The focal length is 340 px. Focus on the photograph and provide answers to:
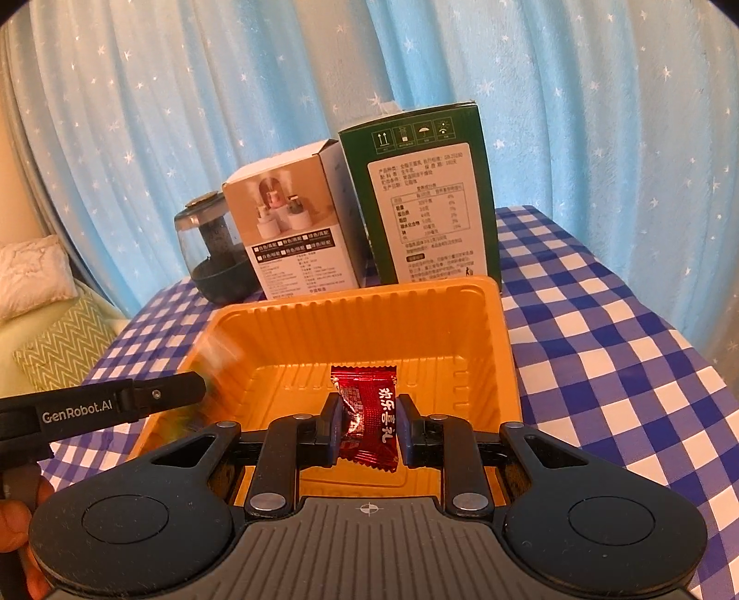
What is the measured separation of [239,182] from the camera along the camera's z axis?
14.78 inches

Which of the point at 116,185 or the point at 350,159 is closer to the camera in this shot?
the point at 350,159

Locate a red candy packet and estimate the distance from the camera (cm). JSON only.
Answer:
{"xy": [370, 420], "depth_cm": 13.1}

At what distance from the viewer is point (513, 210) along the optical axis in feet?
1.779

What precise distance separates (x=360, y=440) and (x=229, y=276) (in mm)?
424

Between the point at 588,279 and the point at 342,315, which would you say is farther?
the point at 588,279

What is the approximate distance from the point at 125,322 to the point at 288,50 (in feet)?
3.639

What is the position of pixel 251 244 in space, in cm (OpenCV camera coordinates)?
(-15.5, -9.7, 42.5)

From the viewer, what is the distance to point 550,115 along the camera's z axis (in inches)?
19.60

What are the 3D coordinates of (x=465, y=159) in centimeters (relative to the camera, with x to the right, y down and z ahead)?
(8.6, -14.4, 28.0)

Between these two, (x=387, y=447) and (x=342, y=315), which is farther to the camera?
(x=342, y=315)

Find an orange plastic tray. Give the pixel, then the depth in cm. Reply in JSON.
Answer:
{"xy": [370, 319], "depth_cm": 30.1}

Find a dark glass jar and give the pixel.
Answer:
[217, 249]

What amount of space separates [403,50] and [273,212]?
426 millimetres

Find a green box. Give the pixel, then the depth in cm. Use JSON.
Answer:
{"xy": [425, 203], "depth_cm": 30.4}

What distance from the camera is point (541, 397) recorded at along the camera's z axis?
244mm

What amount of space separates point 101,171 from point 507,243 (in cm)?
120.1

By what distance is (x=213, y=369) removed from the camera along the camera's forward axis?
0.304 metres

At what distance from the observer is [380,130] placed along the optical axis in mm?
265

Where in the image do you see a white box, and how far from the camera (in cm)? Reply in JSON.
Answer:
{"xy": [296, 231], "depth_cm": 40.9}

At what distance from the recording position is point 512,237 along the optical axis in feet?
1.517

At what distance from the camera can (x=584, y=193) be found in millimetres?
552
